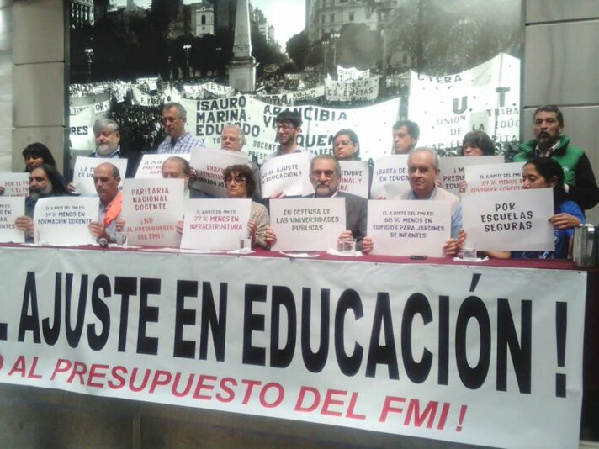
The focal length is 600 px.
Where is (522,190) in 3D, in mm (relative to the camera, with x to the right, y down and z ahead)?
(1156, -177, 3161)

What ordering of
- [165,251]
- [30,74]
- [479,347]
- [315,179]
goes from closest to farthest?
1. [479,347]
2. [165,251]
3. [315,179]
4. [30,74]

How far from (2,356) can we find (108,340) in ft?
2.47

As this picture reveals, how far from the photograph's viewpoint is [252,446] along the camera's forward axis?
10.2ft

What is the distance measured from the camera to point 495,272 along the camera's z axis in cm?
281

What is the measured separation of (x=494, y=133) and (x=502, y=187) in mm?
2956

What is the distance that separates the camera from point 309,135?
23.8ft

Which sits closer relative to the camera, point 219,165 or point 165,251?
point 165,251

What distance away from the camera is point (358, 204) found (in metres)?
4.52

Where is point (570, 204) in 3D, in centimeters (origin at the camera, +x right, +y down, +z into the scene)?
(174, -13, 390)

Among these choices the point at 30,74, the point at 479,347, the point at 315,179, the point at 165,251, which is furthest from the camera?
the point at 30,74

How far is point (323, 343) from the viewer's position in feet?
9.89

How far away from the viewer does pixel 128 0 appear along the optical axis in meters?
8.15

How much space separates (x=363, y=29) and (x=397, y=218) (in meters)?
4.34

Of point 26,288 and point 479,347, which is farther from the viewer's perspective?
point 26,288

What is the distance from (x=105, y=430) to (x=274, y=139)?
4715 mm

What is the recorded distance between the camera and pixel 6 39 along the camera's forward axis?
853 centimetres

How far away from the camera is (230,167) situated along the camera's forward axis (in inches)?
175

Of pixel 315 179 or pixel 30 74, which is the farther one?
pixel 30 74

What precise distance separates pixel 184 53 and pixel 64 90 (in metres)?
1.81

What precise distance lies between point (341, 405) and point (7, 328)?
2.09 meters

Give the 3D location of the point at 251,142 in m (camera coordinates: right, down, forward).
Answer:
(-0.60, -1.02, 7.50)

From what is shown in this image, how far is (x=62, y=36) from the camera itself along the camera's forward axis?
8203 mm
